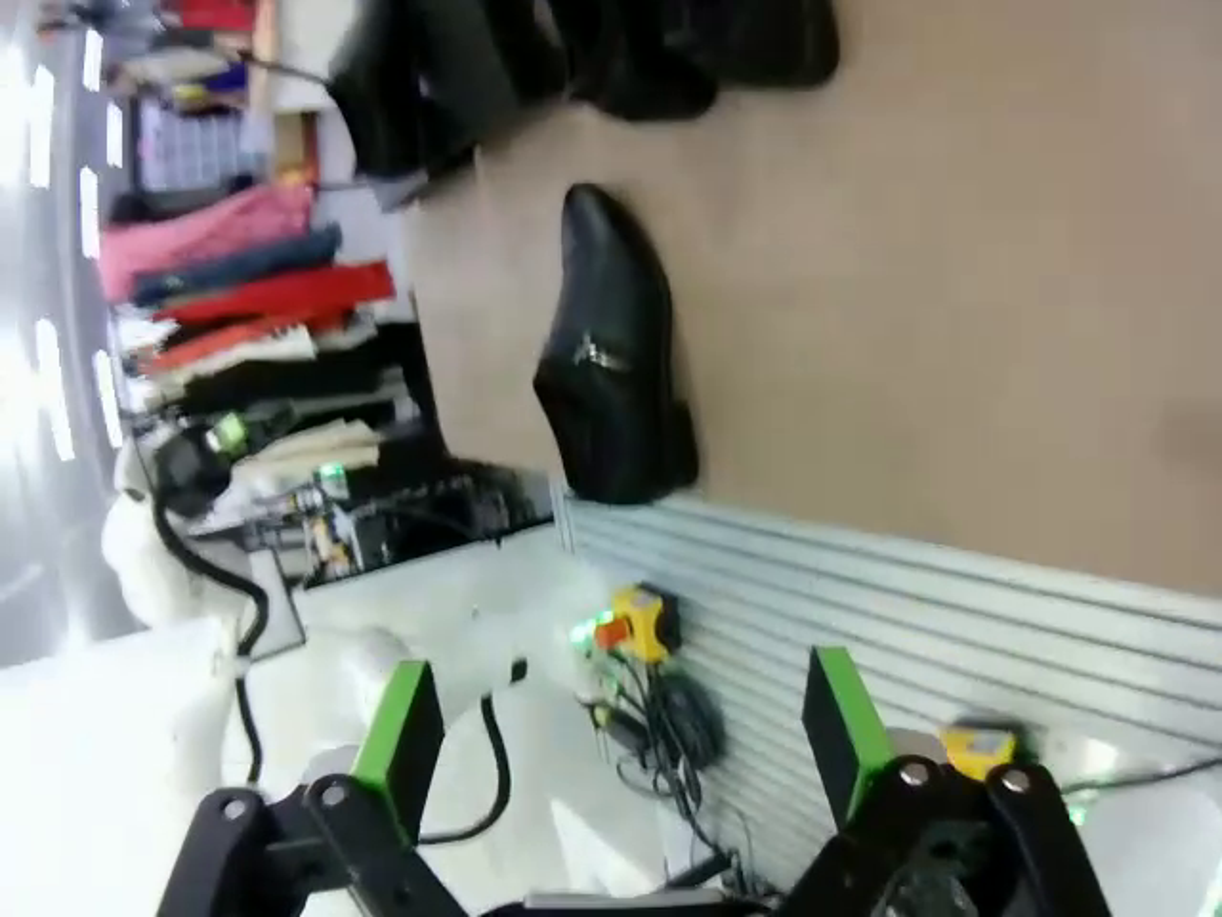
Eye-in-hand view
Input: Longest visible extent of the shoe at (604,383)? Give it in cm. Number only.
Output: 25.9
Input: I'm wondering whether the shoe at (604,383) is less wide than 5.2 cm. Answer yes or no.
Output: no
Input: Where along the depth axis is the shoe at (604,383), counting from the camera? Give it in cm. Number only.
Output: 50.7
